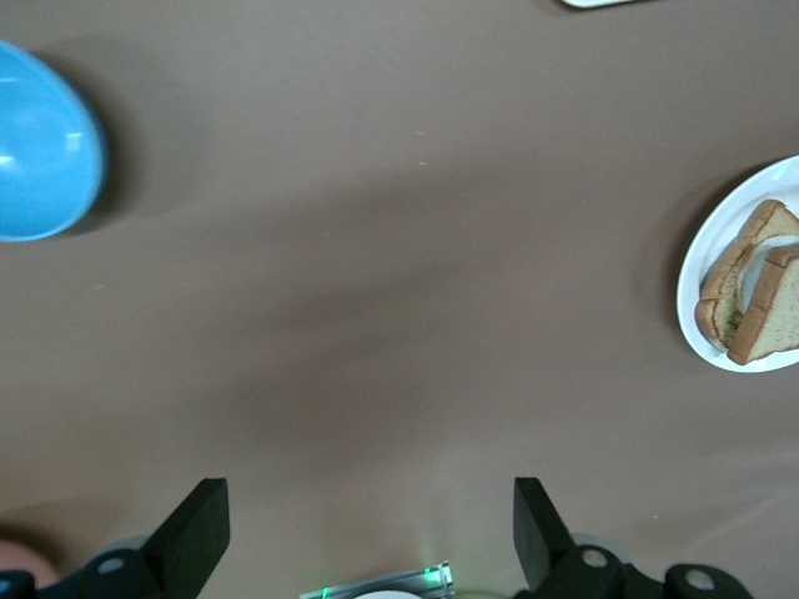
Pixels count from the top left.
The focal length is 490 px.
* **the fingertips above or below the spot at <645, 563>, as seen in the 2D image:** Above
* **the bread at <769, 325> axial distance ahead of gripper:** 11 inches
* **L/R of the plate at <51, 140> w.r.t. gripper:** Left
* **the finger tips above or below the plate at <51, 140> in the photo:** Below
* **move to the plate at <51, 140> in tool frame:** 10 inches left, then 7 inches up, then 9 inches forward
